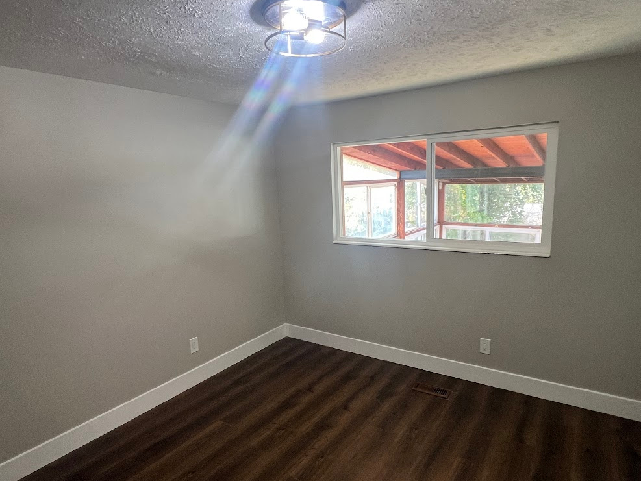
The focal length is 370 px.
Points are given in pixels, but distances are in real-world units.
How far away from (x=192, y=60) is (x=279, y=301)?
2.44 m

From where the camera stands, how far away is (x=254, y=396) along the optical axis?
282 centimetres

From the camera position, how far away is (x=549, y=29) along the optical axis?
1707 millimetres

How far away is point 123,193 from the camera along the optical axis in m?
2.55

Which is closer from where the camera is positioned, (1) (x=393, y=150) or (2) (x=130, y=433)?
(2) (x=130, y=433)

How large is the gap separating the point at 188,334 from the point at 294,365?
3.18 feet

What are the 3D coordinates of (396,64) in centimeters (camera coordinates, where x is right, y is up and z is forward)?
(46, 104, 221)

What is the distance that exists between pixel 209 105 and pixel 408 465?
9.74 ft

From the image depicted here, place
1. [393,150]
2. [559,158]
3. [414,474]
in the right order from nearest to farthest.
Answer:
[414,474], [559,158], [393,150]

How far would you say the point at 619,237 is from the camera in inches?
87.2

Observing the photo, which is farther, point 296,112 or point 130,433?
point 296,112

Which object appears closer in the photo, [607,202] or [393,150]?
[607,202]

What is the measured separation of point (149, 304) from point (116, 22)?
183cm

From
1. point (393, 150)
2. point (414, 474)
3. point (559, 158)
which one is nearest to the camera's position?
point (414, 474)

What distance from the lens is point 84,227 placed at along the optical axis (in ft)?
7.80

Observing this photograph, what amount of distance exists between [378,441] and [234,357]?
5.26 feet

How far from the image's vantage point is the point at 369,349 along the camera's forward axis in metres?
3.39

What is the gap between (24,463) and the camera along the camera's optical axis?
2.11 meters

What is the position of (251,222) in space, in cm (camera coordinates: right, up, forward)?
(-65, 16, 349)

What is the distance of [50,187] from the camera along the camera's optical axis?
2234 mm

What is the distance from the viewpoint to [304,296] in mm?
3763

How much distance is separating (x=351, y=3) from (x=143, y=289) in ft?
7.38

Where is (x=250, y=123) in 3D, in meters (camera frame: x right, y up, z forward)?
(-0.63, 1.06, 3.39)
